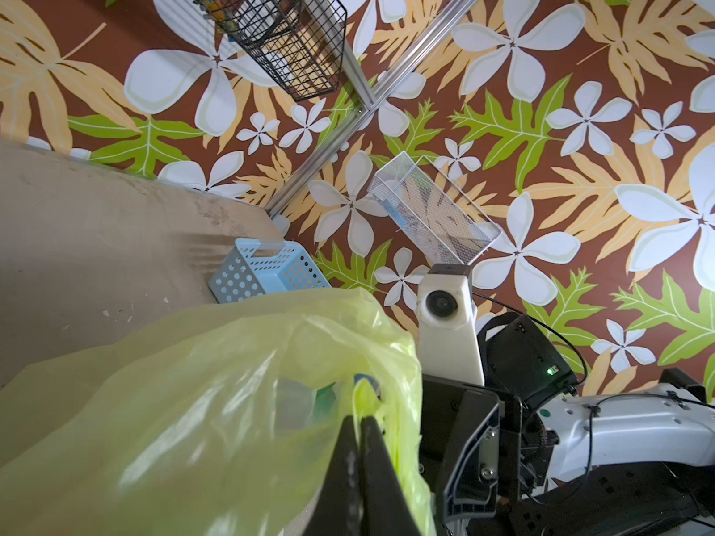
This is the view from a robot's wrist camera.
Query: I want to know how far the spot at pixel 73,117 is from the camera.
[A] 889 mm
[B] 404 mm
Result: [B]
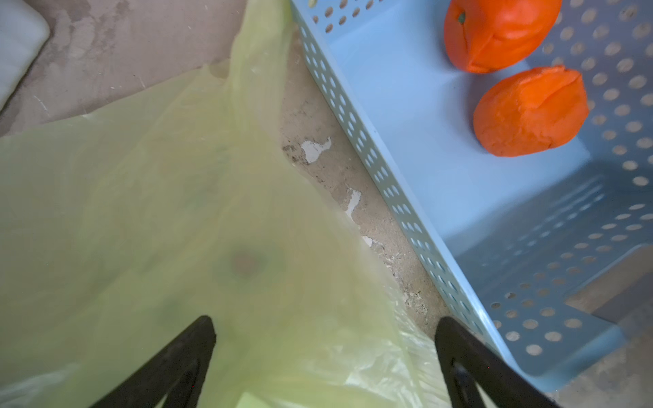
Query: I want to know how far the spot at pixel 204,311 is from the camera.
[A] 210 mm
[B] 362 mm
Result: [A]
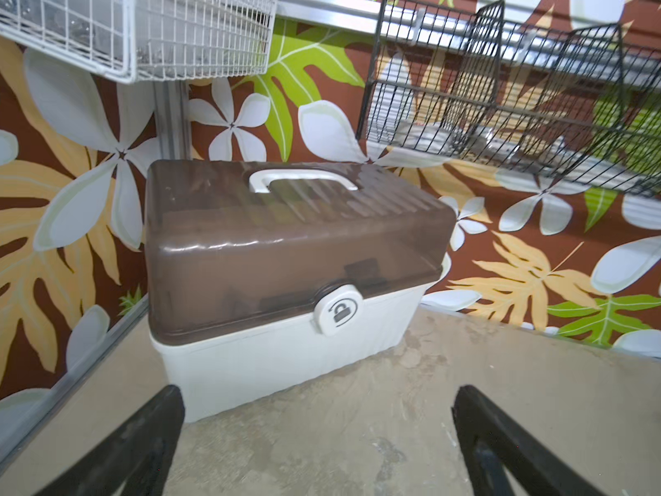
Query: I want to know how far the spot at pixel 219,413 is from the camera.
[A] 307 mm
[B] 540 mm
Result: [A]
